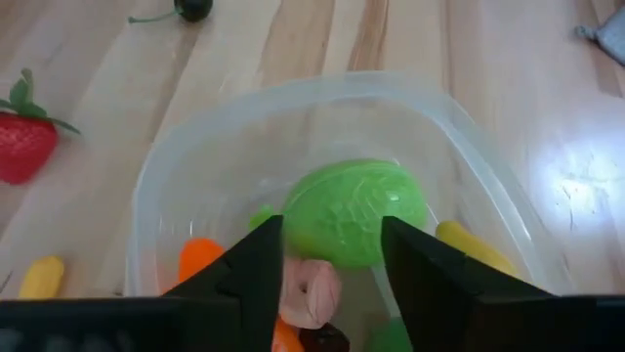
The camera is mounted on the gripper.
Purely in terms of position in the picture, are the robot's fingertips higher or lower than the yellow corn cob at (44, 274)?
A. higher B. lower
A. higher
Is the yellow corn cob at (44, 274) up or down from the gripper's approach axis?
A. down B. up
A. down
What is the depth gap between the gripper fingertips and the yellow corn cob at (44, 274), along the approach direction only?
14 mm
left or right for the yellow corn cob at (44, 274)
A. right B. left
B. left
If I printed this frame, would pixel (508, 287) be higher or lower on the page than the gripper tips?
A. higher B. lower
B. lower
